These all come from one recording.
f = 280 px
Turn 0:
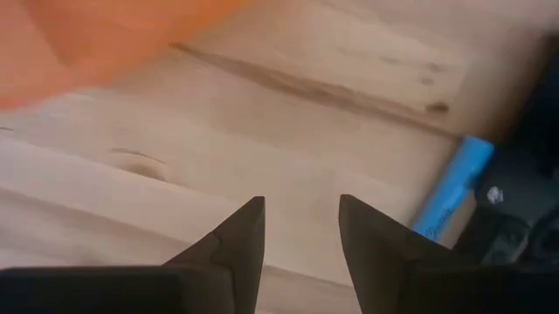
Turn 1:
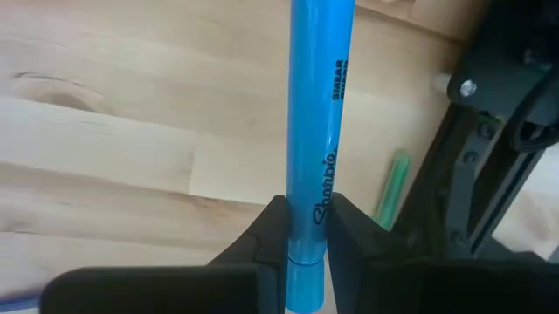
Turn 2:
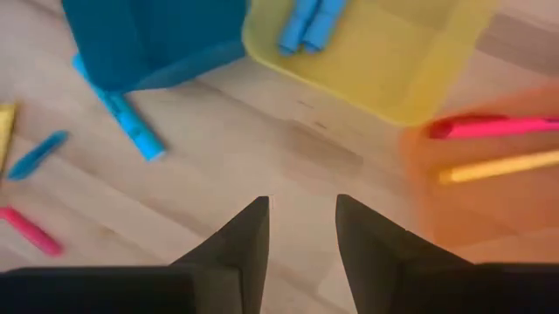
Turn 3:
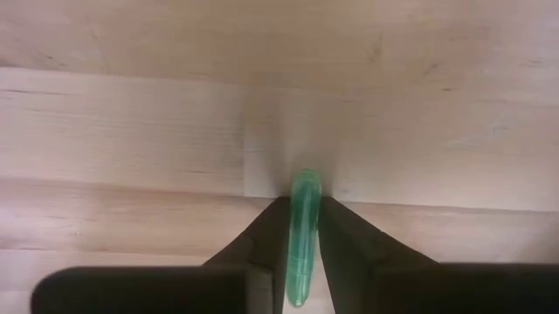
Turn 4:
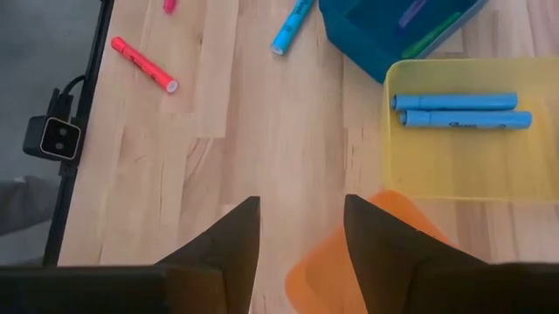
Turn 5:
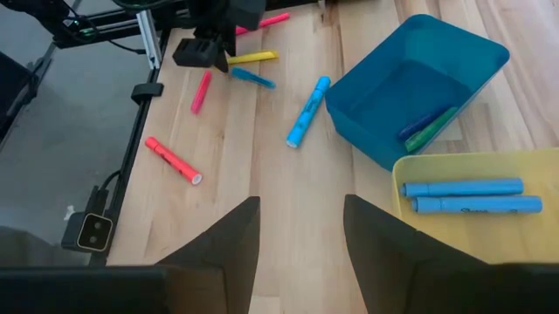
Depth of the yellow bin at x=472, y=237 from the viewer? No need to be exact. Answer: 30 cm
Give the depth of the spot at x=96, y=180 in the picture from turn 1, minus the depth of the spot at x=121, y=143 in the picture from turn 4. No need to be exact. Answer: -18 cm
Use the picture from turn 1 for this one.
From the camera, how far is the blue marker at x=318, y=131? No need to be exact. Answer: 9 cm
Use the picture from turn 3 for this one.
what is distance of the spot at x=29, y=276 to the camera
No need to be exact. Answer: 12 cm
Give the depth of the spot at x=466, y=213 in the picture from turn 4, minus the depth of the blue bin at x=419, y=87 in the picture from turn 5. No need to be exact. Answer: -11 cm
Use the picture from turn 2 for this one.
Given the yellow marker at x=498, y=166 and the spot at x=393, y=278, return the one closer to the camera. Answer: the spot at x=393, y=278
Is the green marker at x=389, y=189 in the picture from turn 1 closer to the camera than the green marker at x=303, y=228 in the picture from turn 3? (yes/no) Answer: no
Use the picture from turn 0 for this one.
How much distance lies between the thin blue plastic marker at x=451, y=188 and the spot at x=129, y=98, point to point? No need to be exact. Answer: 22 cm
